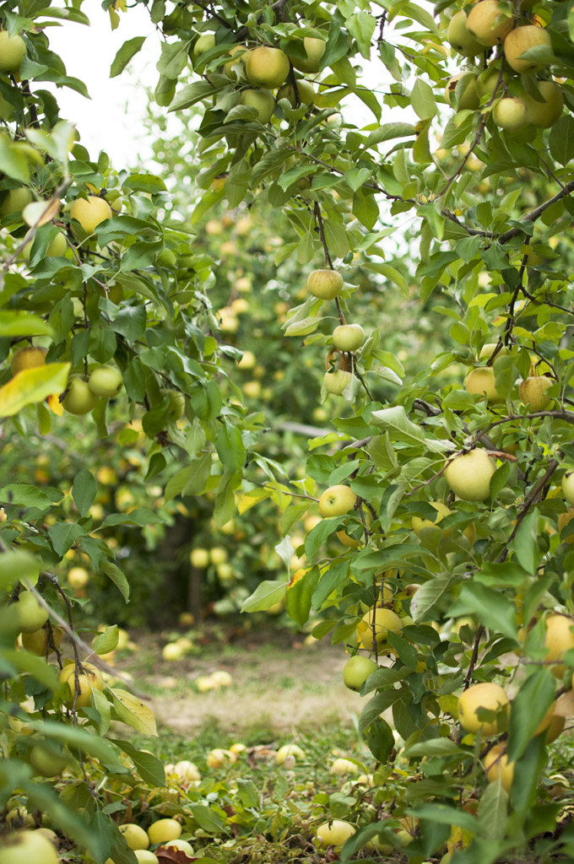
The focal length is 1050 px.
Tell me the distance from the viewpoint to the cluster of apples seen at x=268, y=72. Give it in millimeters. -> 1692 millimeters
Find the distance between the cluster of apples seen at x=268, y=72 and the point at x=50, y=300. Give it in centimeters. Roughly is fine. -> 52 centimeters
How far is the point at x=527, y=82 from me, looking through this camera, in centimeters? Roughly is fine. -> 153 centimeters
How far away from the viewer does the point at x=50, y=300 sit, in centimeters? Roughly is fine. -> 177 centimeters
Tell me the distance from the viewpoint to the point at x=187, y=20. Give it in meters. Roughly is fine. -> 1.85 meters
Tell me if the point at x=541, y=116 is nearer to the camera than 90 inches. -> yep
